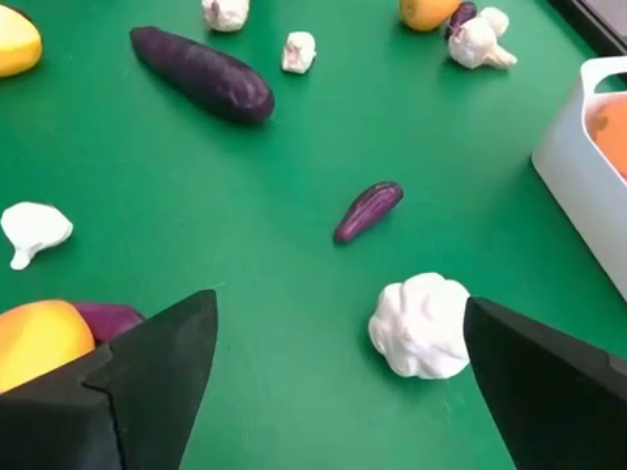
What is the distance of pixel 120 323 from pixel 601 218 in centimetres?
31.7

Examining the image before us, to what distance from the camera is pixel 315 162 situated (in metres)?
0.33

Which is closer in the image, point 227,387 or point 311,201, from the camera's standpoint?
point 227,387

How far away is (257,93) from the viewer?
0.32 metres

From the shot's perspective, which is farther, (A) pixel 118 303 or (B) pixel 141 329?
(A) pixel 118 303

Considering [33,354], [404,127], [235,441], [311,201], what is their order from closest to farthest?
[33,354], [235,441], [311,201], [404,127]

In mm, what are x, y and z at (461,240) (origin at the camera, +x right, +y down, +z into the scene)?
(105, 4, 302)

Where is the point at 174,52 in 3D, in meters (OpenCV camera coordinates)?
(-0.111, -0.145, 0.334)

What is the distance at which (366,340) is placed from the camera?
0.25 metres

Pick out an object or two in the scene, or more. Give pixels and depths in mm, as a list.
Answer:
- orange fruit (17, 351): 179 mm
- white garlic bulb (422, 325): 214 mm

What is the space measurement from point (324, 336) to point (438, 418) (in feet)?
0.25

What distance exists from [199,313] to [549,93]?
0.44m

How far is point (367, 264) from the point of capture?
282mm

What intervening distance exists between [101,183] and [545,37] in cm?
47.9

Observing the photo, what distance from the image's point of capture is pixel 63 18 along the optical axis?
1.293ft

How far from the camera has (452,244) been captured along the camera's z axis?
0.30 m

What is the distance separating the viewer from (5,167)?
0.955ft

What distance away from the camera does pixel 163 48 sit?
1.114ft
